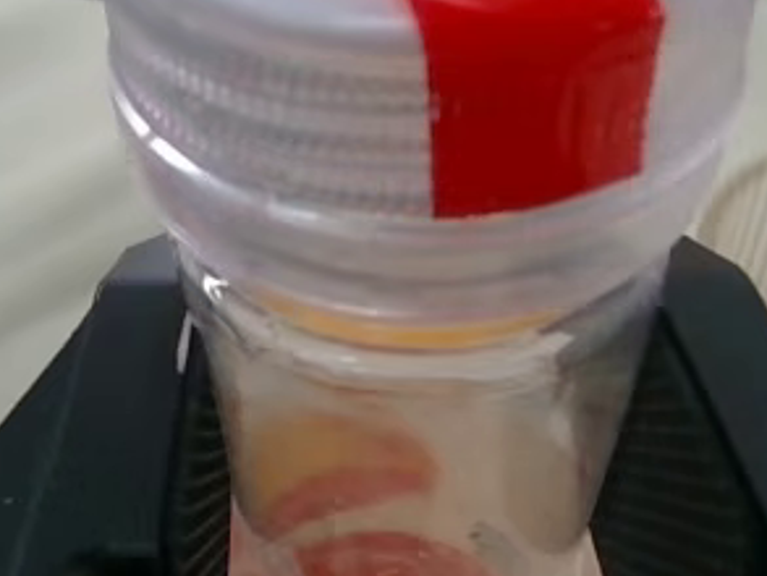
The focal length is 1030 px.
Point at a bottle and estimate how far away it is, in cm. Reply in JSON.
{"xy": [482, 155], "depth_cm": 5.4}
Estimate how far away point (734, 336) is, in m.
0.069
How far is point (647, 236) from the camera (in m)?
0.061
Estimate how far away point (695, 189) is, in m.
0.062
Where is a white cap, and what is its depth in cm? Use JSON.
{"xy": [273, 87], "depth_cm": 5.4}
